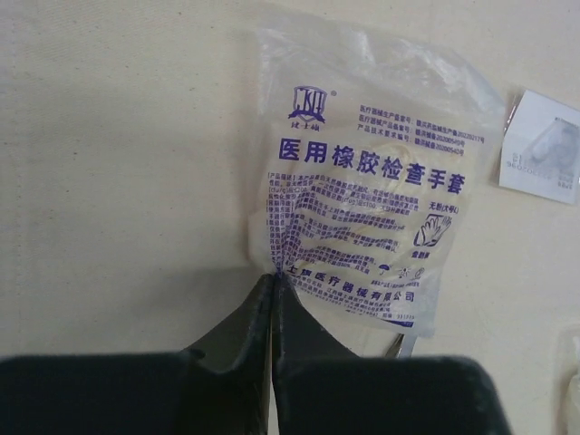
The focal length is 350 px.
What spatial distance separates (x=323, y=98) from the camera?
13.2 cm

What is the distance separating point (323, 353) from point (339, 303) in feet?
0.23

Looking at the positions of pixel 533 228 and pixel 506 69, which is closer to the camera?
pixel 506 69

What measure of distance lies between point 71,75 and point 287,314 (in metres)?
0.11

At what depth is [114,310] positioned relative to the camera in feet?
0.45

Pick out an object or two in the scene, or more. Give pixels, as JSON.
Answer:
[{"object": "clear glove packet", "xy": [362, 191]}]

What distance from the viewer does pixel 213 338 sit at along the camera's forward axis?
83mm

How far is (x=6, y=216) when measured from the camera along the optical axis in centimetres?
12.2

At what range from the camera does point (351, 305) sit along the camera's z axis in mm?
143

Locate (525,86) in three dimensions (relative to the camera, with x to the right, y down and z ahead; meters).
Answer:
(0.114, -0.067, 0.174)

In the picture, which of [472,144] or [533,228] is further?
[533,228]

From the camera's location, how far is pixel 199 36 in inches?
5.03

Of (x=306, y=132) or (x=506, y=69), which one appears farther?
(x=506, y=69)

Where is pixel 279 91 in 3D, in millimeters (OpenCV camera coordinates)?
(-6, -49, 134)

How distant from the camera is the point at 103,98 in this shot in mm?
123

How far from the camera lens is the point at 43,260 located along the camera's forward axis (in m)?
0.13

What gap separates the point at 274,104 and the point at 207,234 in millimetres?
57

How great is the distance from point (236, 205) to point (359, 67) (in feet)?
0.24
